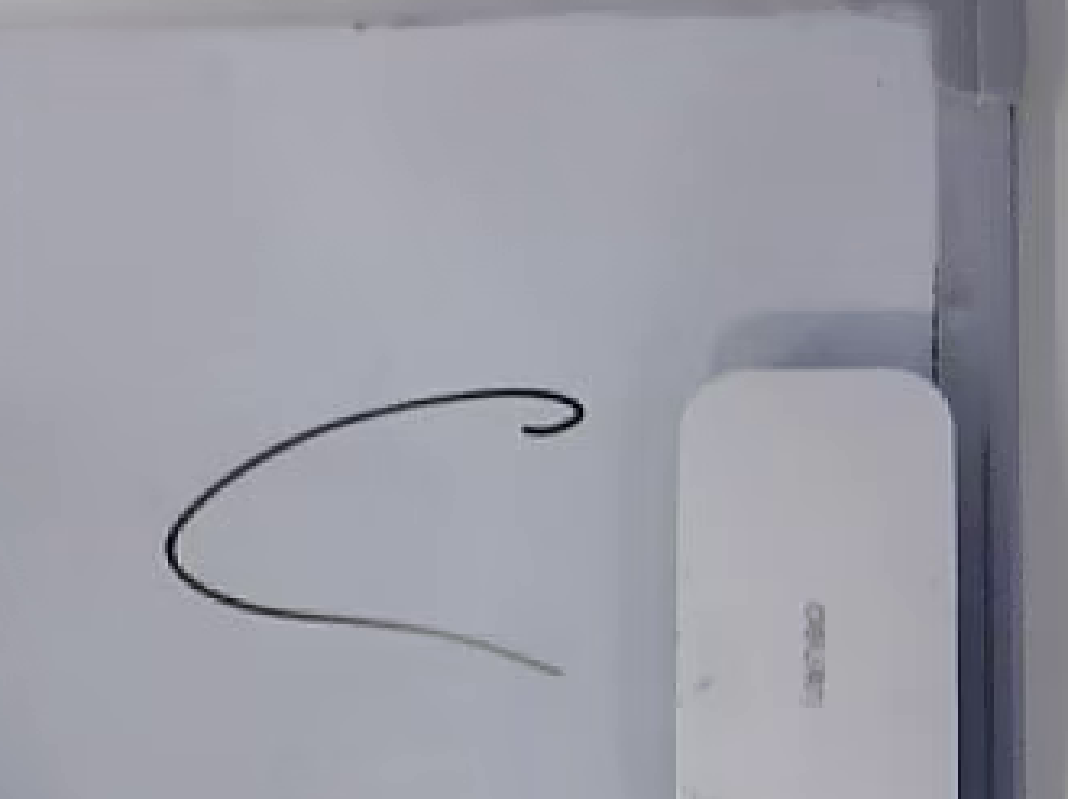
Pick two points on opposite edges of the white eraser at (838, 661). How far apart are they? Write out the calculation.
True size: about 6.0 cm
Endpoints: (678, 661), (956, 661)
Size in the image = 956 - 678 = 278 px
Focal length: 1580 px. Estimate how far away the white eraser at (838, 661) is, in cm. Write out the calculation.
Depth = focal length * true size / size in the image = 1580 * 6.0 / 278 = 34.1 cm
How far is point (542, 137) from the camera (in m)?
0.394
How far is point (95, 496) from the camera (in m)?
0.398
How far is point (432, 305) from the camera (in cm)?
39.3
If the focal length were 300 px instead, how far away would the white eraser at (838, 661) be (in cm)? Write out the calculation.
Depth = focal length * true size / size in the image = 300 * 6.0 / 278 = 6.5 cm
